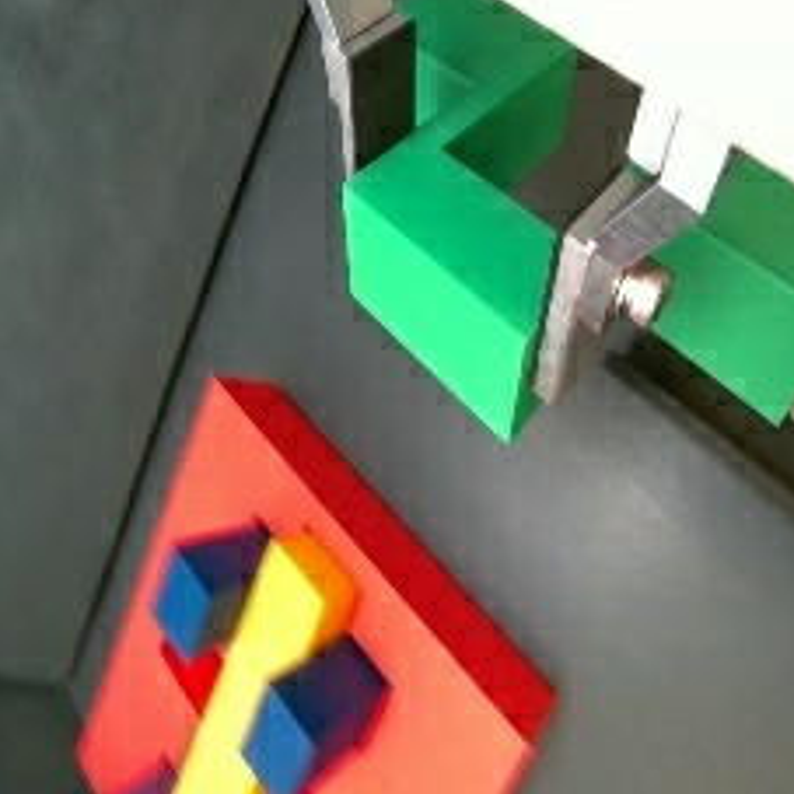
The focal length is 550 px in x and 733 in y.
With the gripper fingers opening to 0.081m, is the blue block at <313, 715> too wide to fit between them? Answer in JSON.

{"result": false}

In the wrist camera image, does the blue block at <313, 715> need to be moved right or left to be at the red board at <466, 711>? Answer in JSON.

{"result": "right"}

